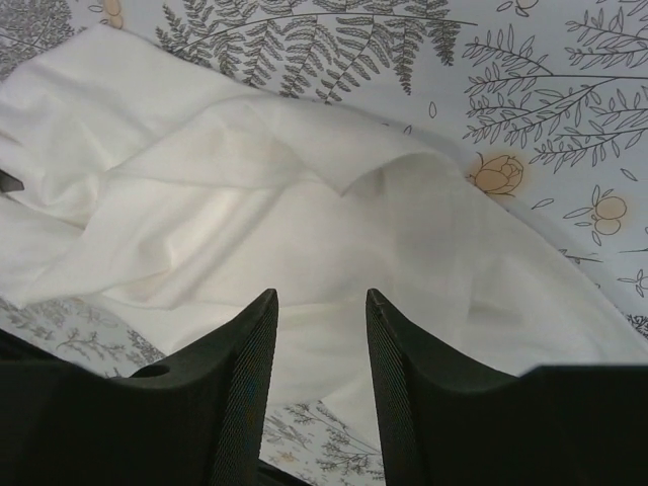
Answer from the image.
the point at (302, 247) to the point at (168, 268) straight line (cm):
8.8
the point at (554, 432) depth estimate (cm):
3.2
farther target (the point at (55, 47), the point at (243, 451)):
point at (55, 47)
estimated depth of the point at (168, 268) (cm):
24.6
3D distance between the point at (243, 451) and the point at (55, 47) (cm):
26.0
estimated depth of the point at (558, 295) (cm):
17.9
